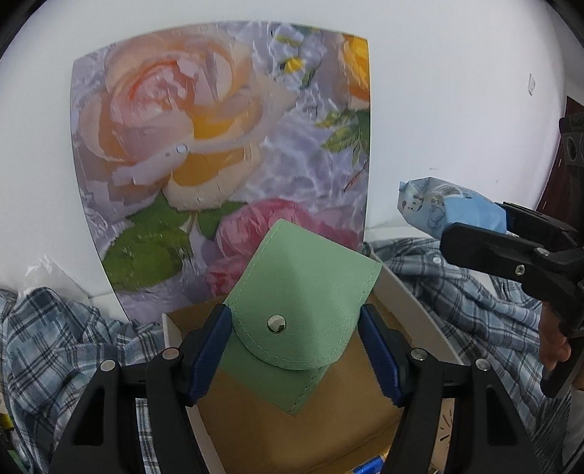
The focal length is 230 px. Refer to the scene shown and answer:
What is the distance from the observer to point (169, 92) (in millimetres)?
147

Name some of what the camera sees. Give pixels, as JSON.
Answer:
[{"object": "rumpled blue-and-white plaid cloth", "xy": [58, 343]}]

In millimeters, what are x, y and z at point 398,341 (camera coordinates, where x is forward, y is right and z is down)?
(81, 44, 42)

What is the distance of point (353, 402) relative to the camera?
17.1 cm

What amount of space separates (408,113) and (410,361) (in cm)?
35.9

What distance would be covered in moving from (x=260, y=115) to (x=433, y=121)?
331mm

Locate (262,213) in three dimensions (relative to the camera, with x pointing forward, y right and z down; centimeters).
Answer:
(22.1, -2.8, -2.3)

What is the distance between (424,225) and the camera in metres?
0.11

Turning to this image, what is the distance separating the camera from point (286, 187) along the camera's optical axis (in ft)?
0.72

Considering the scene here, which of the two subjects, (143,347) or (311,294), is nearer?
(311,294)

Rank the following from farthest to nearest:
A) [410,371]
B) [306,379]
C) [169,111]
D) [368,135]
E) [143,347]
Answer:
1. [368,135]
2. [143,347]
3. [169,111]
4. [306,379]
5. [410,371]

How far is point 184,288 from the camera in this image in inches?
8.69

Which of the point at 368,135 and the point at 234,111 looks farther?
the point at 368,135

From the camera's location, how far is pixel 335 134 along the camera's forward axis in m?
0.21

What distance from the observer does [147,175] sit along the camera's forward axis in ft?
0.55

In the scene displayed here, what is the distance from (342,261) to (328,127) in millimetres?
146

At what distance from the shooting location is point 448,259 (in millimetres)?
86

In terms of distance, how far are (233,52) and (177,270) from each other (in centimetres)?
21.1
